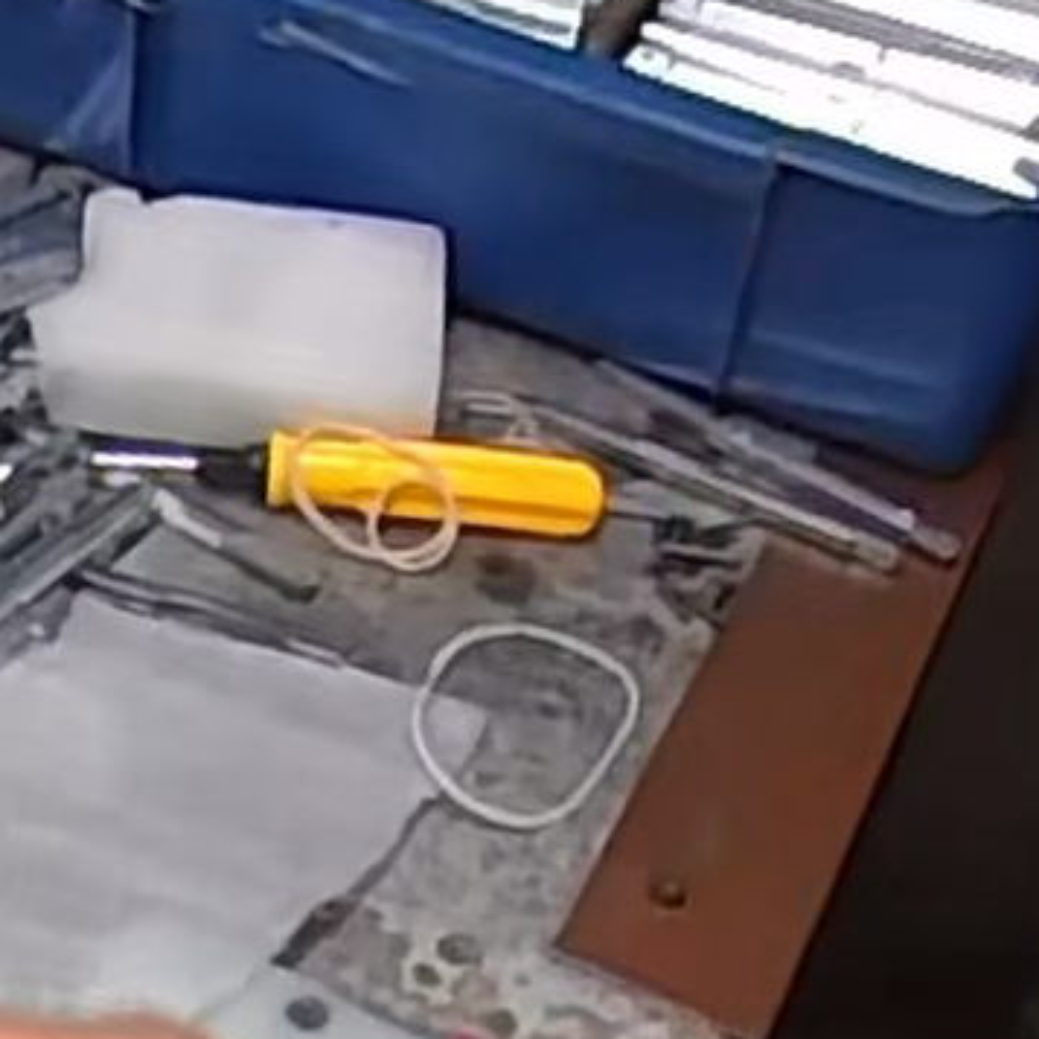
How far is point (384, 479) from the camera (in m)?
0.473
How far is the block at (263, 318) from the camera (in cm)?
49.9
